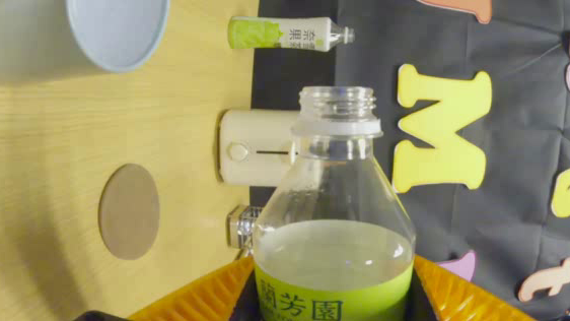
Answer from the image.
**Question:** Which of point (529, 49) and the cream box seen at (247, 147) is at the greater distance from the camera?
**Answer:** point (529, 49)

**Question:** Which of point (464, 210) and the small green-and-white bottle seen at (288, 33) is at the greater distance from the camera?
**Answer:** point (464, 210)

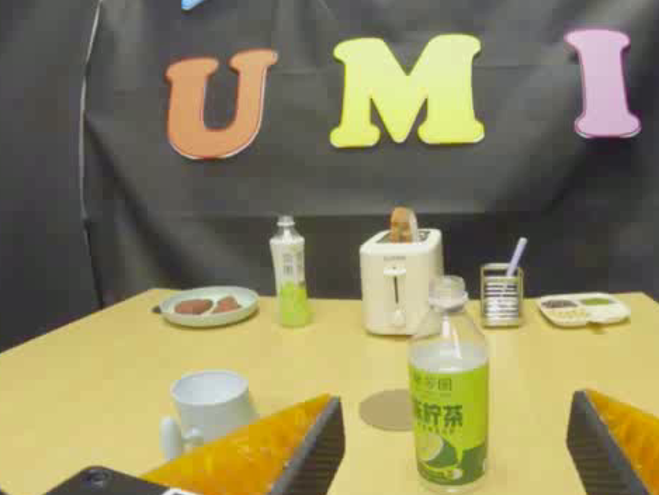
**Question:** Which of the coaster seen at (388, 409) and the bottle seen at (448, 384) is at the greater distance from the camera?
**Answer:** the coaster

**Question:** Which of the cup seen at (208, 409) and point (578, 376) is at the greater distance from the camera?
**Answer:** point (578, 376)

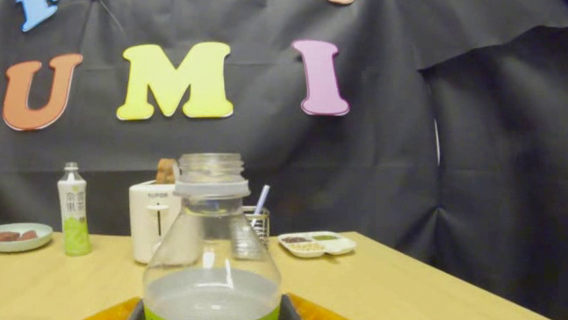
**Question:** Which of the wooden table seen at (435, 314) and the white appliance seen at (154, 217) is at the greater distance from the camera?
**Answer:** the white appliance

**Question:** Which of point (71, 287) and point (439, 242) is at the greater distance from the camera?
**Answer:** point (439, 242)

